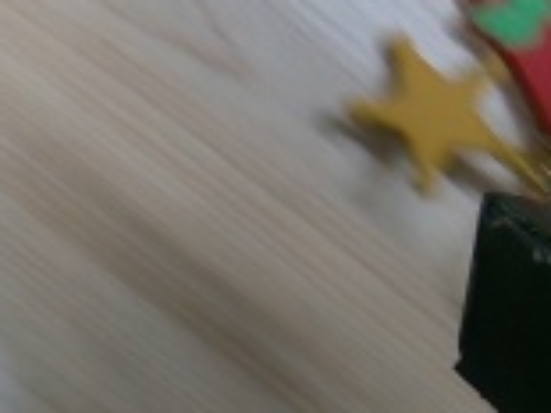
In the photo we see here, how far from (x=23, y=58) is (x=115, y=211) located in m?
0.031

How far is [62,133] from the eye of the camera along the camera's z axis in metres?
0.131

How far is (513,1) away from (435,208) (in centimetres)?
3.8

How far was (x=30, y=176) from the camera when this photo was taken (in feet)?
0.425

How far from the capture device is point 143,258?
0.134 metres

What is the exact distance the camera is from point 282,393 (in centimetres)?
13.9

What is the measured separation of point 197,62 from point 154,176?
2.1cm

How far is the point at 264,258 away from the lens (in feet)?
0.452

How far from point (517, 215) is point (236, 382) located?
0.203 ft

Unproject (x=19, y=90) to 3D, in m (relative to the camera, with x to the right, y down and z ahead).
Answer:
(-0.044, -0.020, 0.129)

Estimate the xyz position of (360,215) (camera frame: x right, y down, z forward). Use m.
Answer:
(0.014, 0.002, 0.141)

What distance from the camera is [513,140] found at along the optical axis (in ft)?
0.481

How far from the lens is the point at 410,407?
0.143 m

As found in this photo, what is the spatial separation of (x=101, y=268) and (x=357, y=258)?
45 mm

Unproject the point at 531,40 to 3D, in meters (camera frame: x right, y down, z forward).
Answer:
(0.043, -0.028, 0.141)

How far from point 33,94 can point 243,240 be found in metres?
0.045

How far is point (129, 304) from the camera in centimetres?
13.3

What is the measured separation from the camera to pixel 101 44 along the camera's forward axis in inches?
5.19
